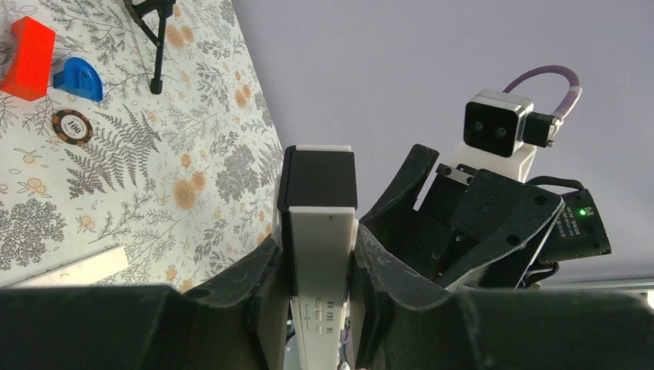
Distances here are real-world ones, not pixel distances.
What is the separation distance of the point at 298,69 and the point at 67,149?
536mm

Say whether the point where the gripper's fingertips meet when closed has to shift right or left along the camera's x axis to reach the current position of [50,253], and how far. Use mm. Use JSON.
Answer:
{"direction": "left", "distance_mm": 271}

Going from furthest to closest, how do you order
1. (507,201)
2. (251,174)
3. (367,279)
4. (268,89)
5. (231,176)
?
(268,89) > (251,174) > (231,176) > (507,201) > (367,279)

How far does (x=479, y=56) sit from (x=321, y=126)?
1.239ft

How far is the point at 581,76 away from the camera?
63.9 centimetres

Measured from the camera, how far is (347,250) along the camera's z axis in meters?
0.11

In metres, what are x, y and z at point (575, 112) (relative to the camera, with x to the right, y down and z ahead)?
(0.501, -0.155, 0.665)

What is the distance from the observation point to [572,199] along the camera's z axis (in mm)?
272

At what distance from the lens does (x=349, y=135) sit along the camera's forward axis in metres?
0.82

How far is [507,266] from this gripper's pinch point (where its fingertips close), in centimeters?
14.2

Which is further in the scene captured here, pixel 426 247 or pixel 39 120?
pixel 39 120

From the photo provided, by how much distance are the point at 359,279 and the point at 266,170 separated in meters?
0.67

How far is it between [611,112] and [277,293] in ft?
2.70

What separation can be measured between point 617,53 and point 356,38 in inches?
19.45

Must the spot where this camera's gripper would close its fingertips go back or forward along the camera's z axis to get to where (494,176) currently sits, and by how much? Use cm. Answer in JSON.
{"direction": "forward", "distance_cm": 9.1}

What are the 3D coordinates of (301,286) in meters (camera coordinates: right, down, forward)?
(-0.010, 0.036, 0.121)

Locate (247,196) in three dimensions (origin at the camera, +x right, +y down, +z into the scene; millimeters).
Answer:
(-160, 17, 660)

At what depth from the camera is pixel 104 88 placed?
0.41 meters

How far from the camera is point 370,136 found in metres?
0.81

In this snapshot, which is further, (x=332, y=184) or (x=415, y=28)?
(x=415, y=28)

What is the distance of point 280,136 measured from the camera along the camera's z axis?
86.3 cm

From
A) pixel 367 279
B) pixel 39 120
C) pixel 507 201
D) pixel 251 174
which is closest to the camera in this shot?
pixel 367 279

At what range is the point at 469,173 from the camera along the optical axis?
0.866 ft

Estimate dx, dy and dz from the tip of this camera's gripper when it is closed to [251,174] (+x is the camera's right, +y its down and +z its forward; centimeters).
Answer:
(-15.8, -4.8, 53.7)

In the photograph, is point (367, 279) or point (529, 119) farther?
point (529, 119)

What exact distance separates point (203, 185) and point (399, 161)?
18.37 inches

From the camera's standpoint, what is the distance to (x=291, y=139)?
2.823 feet
